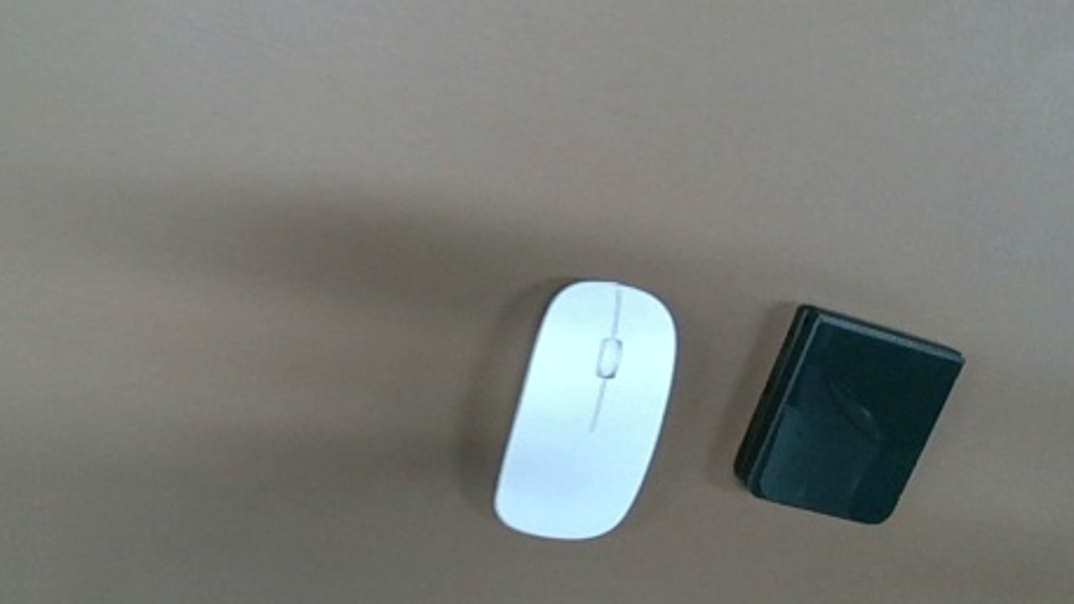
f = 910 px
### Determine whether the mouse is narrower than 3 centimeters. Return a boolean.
False

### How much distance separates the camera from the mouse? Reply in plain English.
It's 36.6 centimeters away.

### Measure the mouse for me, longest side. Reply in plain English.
It's 11.2 centimeters long.

